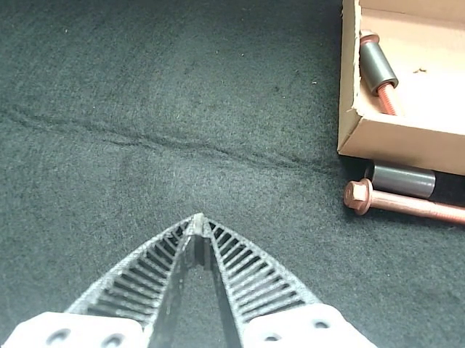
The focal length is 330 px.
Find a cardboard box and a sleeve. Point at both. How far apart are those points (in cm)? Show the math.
Cardboard box: pixel (407, 138), depth ≈ 17.3 cm
Sleeve: pixel (403, 180), depth ≈ 18.1 cm
Offset across the image ≈ 2.2 cm
Depth offset = 18.1 - 17.3 = 0.8 cm
Total distance = sqrt(offset across the image^2 + depth offset^2) = sqrt(2.2^2 + 0.8^2) = 2.3 cm
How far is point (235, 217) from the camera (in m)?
0.18
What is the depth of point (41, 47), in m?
0.21
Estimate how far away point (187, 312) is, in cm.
15.7
